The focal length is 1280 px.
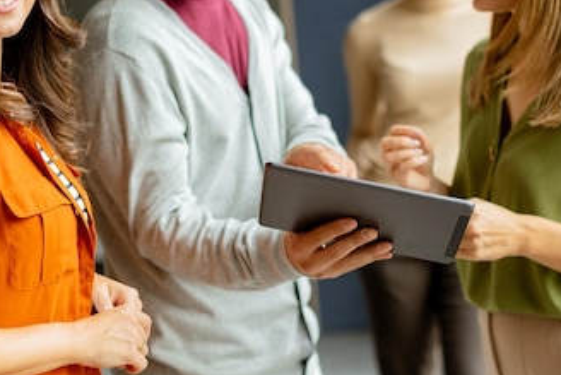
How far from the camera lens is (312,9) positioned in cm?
521

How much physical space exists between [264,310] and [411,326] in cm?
102

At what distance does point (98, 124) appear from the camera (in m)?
1.84

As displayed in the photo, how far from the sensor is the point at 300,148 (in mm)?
1959

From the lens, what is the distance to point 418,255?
170 cm

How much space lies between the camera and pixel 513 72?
186 cm

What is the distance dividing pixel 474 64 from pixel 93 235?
0.80 metres

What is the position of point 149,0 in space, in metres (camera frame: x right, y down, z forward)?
(-0.20, -0.28, 1.91)

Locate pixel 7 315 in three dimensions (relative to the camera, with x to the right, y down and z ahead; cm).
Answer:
(-31, 15, 144)

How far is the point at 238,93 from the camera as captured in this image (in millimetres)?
1943

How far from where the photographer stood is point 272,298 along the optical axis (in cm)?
199

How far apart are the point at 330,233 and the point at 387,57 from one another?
5.19ft

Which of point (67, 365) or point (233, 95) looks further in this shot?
point (233, 95)

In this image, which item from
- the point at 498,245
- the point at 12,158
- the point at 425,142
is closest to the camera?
the point at 12,158

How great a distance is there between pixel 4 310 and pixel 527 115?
81 centimetres

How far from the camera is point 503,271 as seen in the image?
1.87 metres

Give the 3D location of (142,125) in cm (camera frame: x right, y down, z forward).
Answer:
(-20, -9, 181)

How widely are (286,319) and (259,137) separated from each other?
29cm

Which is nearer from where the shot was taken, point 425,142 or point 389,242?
point 389,242

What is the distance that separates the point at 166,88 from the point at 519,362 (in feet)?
2.11

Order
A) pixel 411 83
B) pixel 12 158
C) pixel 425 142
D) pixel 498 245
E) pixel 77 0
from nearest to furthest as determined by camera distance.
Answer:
pixel 12 158 < pixel 498 245 < pixel 425 142 < pixel 411 83 < pixel 77 0

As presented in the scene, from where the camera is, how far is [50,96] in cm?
167
